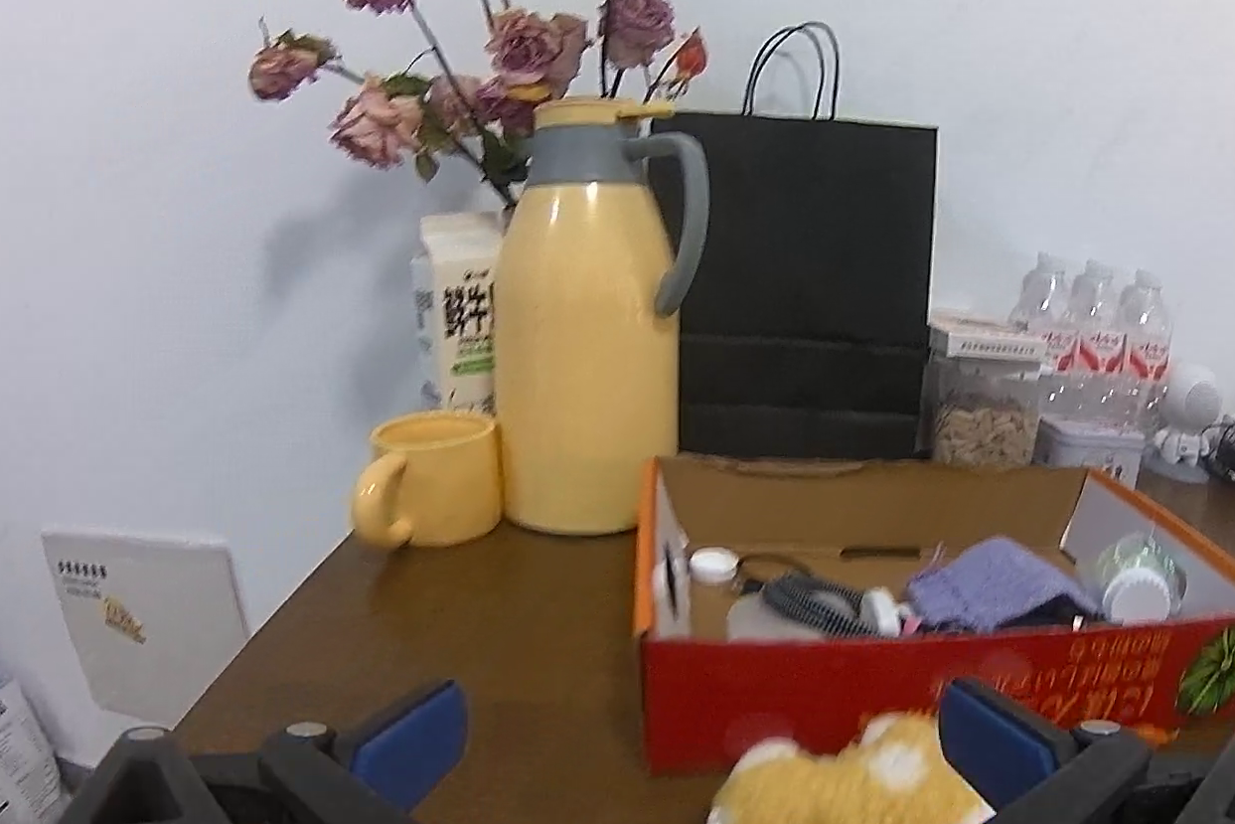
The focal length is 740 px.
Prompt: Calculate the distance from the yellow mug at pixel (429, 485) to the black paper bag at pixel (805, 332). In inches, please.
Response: 13.5in

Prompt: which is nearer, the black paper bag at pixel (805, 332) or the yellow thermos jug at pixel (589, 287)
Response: the yellow thermos jug

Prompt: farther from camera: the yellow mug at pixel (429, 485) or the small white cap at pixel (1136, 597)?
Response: the yellow mug

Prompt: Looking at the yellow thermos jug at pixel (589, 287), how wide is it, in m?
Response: 0.132m

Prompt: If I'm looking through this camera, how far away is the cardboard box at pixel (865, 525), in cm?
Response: 50.9cm

